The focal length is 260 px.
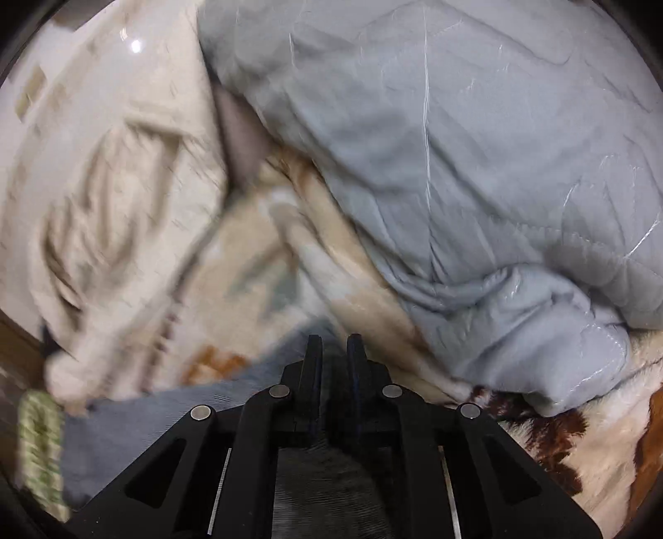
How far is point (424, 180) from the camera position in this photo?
122 mm

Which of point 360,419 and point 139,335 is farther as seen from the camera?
point 139,335

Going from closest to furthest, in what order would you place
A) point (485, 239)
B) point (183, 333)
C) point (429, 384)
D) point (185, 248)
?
point (485, 239)
point (429, 384)
point (183, 333)
point (185, 248)

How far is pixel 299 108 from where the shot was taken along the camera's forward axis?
0.155 meters

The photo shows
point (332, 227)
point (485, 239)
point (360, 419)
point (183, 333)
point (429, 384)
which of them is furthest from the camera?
point (183, 333)

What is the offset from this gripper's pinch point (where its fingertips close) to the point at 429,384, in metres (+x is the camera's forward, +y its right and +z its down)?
(0.002, 0.058, 0.026)

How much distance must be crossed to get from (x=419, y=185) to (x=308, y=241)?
103 mm

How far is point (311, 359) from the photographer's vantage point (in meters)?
0.094

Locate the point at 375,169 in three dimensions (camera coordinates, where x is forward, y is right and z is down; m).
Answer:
(0.140, 0.027, -0.063)

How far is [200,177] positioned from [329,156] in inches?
7.60

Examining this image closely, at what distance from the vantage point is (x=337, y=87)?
0.429 ft

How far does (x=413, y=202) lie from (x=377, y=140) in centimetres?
4.3

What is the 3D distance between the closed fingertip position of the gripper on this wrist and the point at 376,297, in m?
0.050

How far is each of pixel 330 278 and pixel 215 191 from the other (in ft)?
0.655

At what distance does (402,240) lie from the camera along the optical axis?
0.144 meters

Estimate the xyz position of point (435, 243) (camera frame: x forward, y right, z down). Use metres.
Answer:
(0.129, 0.057, -0.018)

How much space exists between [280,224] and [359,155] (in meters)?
0.122

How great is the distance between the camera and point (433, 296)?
5.31 inches

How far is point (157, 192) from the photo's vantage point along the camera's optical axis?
28.6 cm

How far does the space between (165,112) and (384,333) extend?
34.3cm

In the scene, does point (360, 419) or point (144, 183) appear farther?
point (144, 183)

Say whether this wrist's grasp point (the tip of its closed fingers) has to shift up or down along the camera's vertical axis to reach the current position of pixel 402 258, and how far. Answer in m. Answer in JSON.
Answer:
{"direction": "up", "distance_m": 0.047}

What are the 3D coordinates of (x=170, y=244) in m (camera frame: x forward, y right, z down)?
(0.301, -0.220, -0.045)

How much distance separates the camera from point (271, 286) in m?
0.236

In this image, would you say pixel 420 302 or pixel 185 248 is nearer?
pixel 420 302

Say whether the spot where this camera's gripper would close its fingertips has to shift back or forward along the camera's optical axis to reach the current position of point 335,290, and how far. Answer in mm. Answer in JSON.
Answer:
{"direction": "forward", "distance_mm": 46}

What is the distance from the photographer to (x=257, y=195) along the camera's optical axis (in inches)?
11.98
